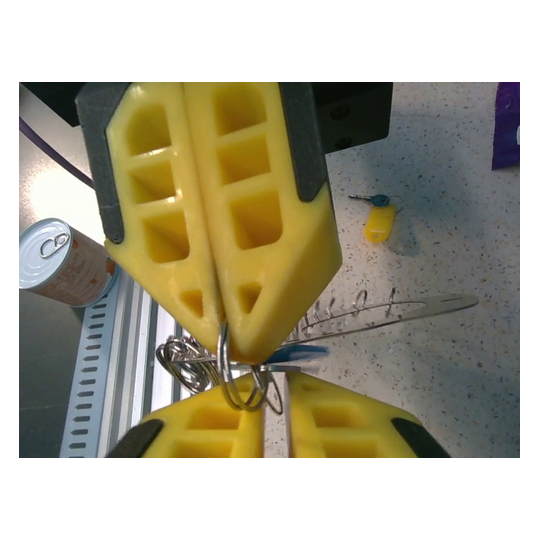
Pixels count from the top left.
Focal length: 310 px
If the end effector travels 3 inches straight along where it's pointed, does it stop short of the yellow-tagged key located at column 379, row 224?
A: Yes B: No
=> A: Yes
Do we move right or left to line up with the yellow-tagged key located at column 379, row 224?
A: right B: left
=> A: right
